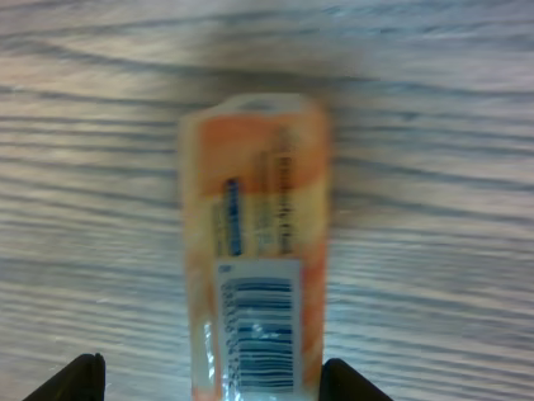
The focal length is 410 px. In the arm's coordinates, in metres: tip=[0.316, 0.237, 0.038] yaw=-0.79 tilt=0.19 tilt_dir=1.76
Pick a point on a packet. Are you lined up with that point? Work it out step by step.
Packet: at (256, 150)
Spot straight below the gripper: (213, 378)
Gap right in the image ≈ 0.008 m
Gap up in the image ≈ 0.052 m
Image right, in the arm's axes = (cos(yaw), sin(yaw)) = (cos(-0.79), sin(-0.79)) = (0.704, -0.710)
Image up, in the arm's axes = (-sin(yaw), cos(yaw)) = (0.710, 0.704)
Move = gap right · image right + gap up · image up = 0.008 · (0.704, -0.710) + 0.052 · (0.710, 0.704) = (0.043, 0.031) m
Goal = tip + move = (0.316, 0.237) + (0.043, 0.031) = (0.359, 0.268) m
Length of the move = √(0.043² + 0.031²) = 0.053 m
Lined up (within 0.02 m)? 0.053 ≥ 0.02, so no
